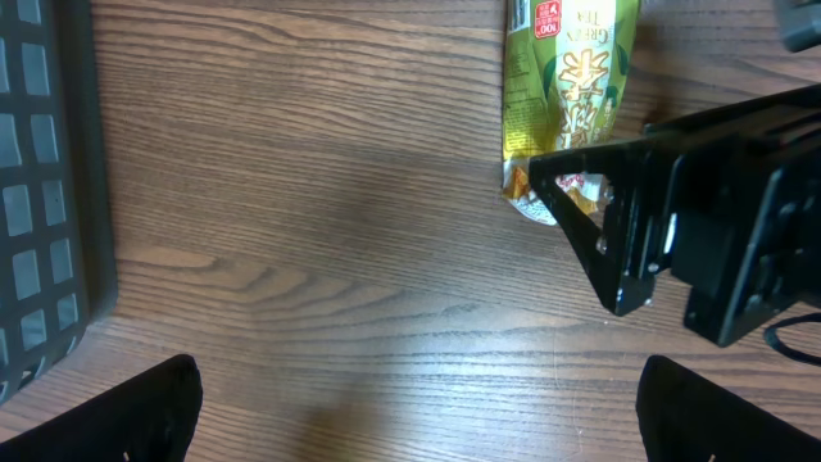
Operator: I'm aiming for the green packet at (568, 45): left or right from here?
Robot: Right, that's it.
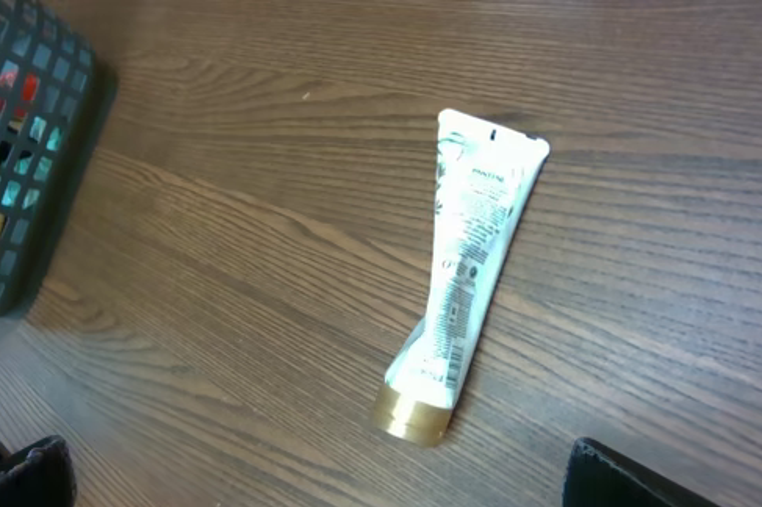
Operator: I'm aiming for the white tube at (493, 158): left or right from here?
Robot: Right, that's it.
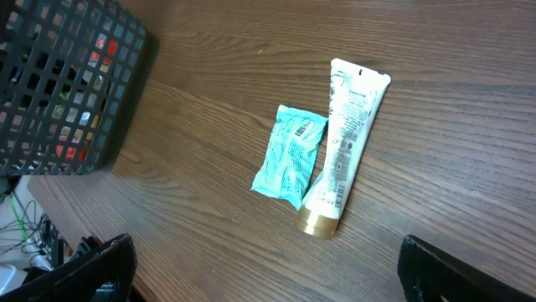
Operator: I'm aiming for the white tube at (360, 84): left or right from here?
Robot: Right, that's it.
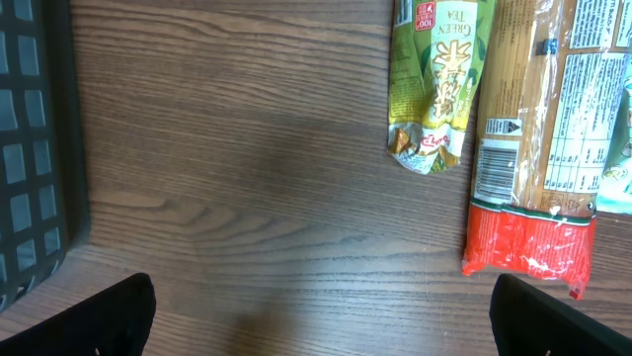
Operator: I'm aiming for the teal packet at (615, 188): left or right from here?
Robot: Right, that's it.
